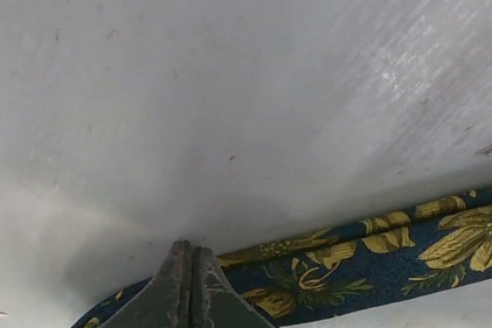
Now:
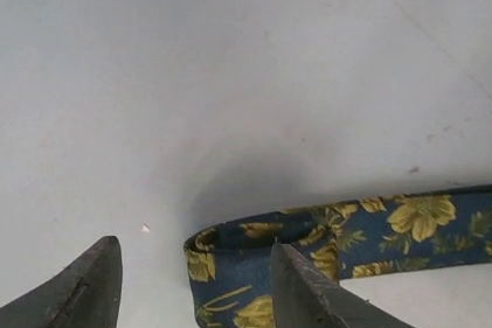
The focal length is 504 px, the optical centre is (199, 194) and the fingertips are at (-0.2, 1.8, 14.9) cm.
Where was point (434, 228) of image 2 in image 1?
out of view
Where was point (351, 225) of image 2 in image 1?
[342, 276]
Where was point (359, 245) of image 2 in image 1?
[360, 295]
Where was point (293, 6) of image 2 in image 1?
out of view
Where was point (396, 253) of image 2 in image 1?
[435, 291]
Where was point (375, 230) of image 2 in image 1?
[393, 273]
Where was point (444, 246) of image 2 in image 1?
out of view
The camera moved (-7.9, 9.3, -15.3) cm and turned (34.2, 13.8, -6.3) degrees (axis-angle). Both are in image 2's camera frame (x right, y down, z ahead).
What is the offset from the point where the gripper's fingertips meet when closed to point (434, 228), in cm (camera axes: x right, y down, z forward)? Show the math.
Match in image 1: out of view, so can't triangulate
Estimated depth ≈ 28.3 cm
Right of the camera = (x - centre x) * depth / focal length = (434 - 199) * 28.3 / 504 = 13.2 cm
Down from the camera = (y - centre y) * depth / focal length = (228 - 194) * 28.3 / 504 = 1.9 cm
Offset = (right, down, depth) - fingertips = (13.2, 1.9, 28.3) - (-0.2, 1.8, 14.9) = (13.4, 0.1, 13.4) cm
Between the fingers? no
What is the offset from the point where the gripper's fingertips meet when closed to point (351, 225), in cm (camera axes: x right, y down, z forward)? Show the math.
Match in image 1: (342, 276)
Lens distortion: small
With the camera's turn undone = (342, 276) rotated by (-34.2, -13.8, 6.3) degrees = (208, 673)
Disparity in y = 673 - 225 = 448 px
Pixels from centre = 673 - 194 = 479 px
Depth = (focal length * move down - pixels from centre * move ahead) / disparity = (504 * 9.3 - 479 * (-15.3)) / 448 = (4687.2 - (-7328.7)) / 448 = 12015.9 / 448 = 26.8 cm
Right of the camera = (x - centre x) * depth / focal length = (351 - 199) * 26.8 / 504 = 8.1 cm
Down from the camera = (y - centre y) * depth / focal length = (225 - 194) * 26.8 / 504 = 1.6 cm
Offset = (right, down, depth) - fingertips = (8.1, 1.6, 26.8) - (-0.2, 1.8, 14.9) = (8.3, -0.2, 11.9) cm
Between the fingers? no
